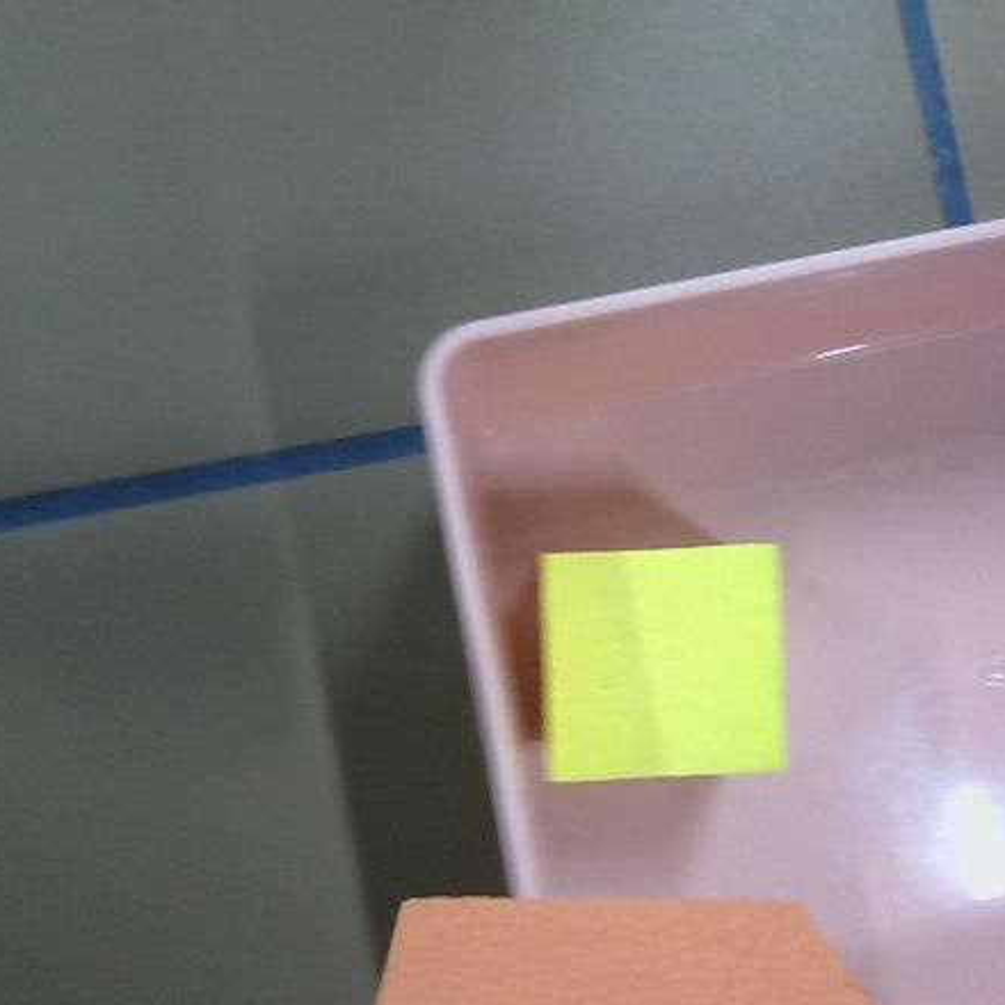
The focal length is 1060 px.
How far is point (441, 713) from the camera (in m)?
0.343
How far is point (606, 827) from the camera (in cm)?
34.2
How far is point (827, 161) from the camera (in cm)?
35.4
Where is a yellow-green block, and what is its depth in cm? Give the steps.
Position in the image: (663, 638)
Endpoints: (541, 668), (781, 657)
Span in pixels = sqrt((781 - 541)**2 + (668 - 657)**2) = 240 px
Physical span ~ 6.4 cm
Depth = focal length * physical span / span in pixels = 1060 * 6.4 / 240 = 28.3 cm
